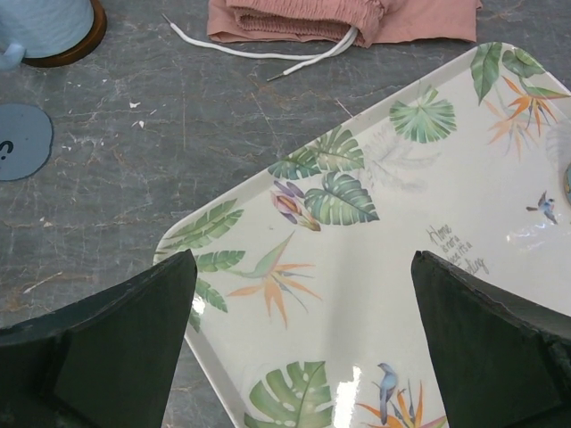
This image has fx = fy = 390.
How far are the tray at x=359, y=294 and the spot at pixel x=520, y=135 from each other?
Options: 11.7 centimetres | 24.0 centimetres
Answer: 24.0 centimetres
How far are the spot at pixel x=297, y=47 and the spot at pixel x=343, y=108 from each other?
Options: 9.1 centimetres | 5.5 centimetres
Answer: 9.1 centimetres
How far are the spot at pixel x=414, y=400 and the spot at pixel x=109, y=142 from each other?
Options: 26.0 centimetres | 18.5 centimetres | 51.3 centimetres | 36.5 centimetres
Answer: 36.5 centimetres
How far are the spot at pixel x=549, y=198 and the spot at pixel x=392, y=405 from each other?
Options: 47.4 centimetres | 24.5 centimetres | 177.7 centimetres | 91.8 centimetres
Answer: 24.5 centimetres
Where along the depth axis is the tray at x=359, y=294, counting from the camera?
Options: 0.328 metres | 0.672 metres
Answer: 0.328 metres
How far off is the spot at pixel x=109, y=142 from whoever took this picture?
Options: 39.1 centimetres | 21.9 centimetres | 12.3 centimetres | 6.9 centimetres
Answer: 39.1 centimetres
